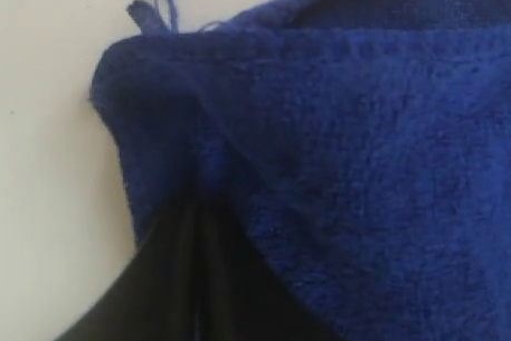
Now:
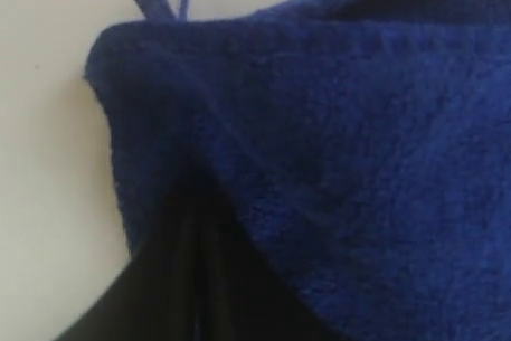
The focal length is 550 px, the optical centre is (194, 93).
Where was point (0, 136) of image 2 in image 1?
out of view
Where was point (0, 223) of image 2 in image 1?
out of view
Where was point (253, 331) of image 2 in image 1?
on the gripper
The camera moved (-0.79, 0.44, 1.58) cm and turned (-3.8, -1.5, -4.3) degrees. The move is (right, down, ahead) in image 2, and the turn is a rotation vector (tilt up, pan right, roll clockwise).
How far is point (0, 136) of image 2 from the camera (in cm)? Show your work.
In image 1: out of view, so can't triangulate
Estimated depth ≈ 13.9 cm
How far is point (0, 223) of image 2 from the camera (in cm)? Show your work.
In image 1: out of view, so can't triangulate
Estimated depth ≈ 14.0 cm
